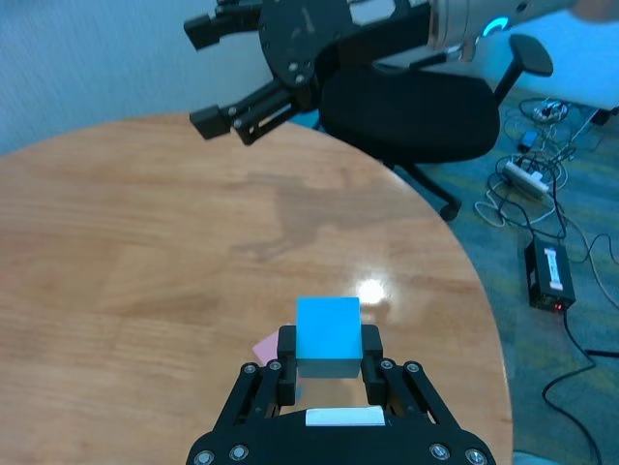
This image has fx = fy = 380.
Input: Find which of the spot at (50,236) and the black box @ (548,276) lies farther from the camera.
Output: the black box @ (548,276)
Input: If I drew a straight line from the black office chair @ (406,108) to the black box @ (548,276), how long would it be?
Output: 68.6 cm
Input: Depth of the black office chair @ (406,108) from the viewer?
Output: 111.5 cm
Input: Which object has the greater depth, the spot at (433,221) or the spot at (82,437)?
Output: the spot at (433,221)
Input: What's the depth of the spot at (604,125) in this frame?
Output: 185.7 cm
